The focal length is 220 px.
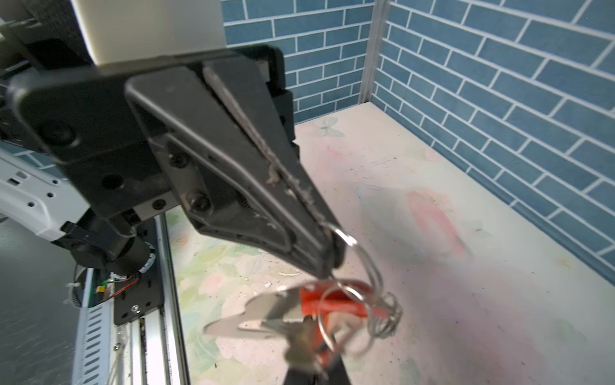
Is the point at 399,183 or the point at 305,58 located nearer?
the point at 399,183

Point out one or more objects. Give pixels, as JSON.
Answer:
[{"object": "thin silver wire keyring", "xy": [372, 266]}]

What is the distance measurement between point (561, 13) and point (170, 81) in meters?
0.607

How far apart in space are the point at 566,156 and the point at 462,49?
0.979 ft

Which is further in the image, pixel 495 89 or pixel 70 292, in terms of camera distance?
pixel 495 89

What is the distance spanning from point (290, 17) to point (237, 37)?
14.5cm

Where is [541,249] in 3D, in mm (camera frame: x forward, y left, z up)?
(442, -467, -90)

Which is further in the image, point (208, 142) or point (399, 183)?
point (399, 183)

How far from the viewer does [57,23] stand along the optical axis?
3.48 inches

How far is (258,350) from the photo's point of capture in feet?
1.092

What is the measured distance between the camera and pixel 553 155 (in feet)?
1.419

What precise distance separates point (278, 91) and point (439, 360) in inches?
16.16

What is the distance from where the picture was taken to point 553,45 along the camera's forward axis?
38.2 cm

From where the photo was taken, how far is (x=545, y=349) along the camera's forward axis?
1.111ft

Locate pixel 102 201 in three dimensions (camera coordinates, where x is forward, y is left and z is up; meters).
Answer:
(0.078, 0.076, 0.000)

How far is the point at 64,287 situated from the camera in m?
0.382

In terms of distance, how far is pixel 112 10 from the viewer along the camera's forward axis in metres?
0.071

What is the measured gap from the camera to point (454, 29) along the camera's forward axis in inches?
20.00
